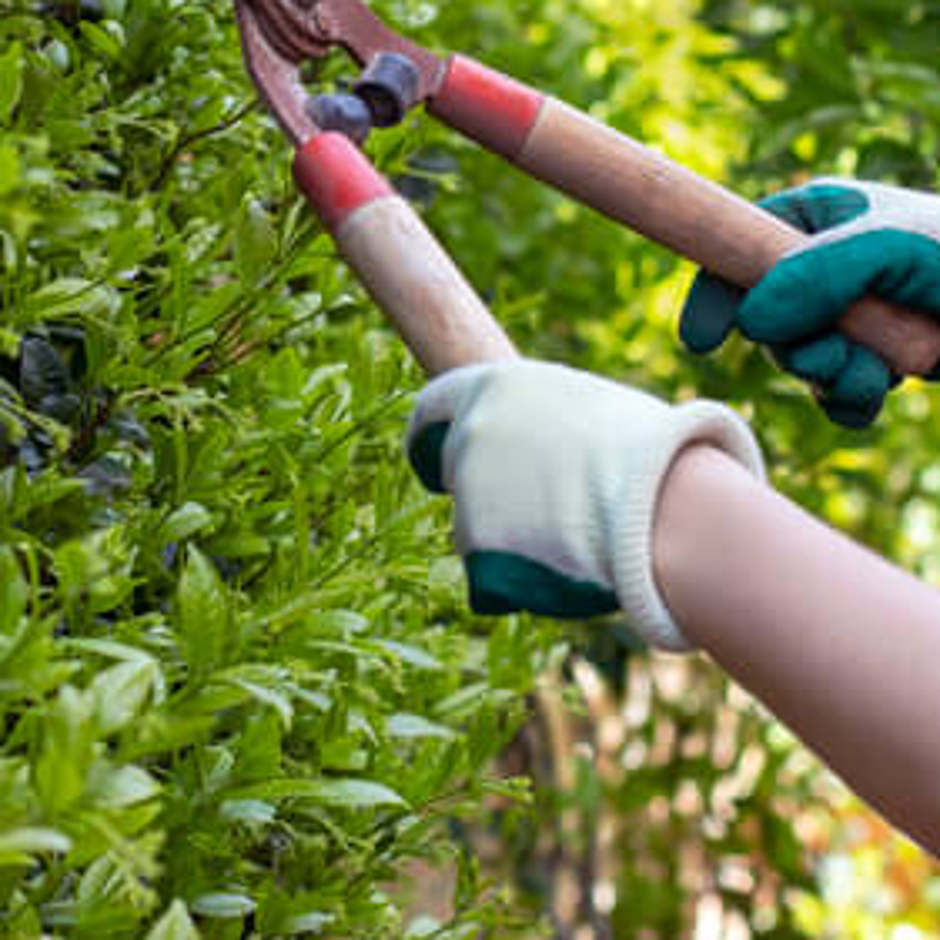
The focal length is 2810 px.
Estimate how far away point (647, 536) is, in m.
0.91
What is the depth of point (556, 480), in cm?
91.1
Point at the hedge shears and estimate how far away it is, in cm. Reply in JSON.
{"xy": [386, 55], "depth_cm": 110.7}
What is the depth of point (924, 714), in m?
0.87
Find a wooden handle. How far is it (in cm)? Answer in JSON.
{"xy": [660, 199], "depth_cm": 112.6}
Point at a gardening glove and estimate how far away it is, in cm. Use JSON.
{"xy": [918, 269], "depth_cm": 112.2}
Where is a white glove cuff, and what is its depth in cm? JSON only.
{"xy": [643, 513], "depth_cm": 90.7}
